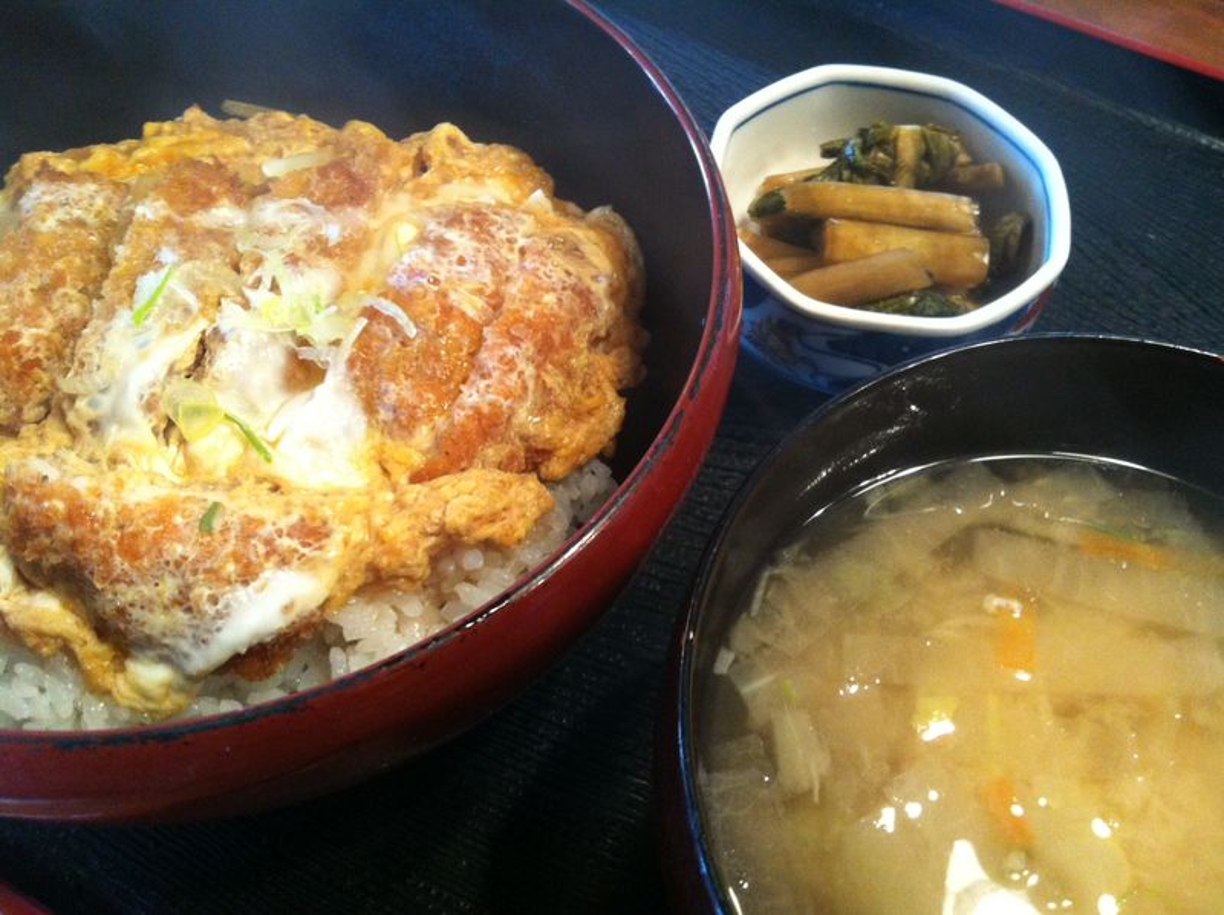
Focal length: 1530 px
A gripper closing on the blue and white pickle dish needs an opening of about 9 cm.
